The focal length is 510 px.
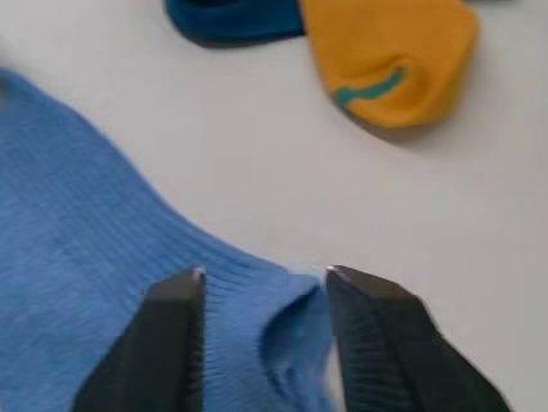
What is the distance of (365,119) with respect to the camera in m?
0.212

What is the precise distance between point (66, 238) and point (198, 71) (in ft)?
0.361

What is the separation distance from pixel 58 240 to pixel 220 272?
59 mm

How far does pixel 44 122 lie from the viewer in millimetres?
210

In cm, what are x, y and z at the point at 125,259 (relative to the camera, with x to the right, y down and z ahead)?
(-5.0, 1.8, 16.6)

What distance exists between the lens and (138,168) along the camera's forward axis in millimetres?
201

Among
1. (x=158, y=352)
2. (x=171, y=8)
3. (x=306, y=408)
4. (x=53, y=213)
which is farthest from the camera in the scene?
(x=171, y=8)

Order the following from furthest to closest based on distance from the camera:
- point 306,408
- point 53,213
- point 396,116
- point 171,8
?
point 171,8
point 396,116
point 53,213
point 306,408

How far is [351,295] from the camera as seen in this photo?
0.280ft

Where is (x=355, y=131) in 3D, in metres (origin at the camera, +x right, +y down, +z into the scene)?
(0.033, -0.030, 0.214)

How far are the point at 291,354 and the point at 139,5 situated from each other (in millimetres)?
221

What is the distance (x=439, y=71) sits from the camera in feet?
0.715

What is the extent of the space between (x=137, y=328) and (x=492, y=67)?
21.9 centimetres

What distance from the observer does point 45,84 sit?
9.33 inches

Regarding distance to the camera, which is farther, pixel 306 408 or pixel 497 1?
pixel 497 1

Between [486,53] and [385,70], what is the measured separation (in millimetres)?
53

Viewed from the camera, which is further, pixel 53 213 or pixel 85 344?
pixel 53 213

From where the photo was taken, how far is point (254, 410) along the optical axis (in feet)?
0.431

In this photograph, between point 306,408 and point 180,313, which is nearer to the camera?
point 180,313

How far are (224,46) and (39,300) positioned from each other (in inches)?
6.12

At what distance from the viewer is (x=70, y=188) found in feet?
0.610

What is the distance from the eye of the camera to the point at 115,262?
0.542ft

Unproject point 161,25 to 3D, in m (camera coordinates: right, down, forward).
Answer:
(-0.060, -0.096, 0.267)
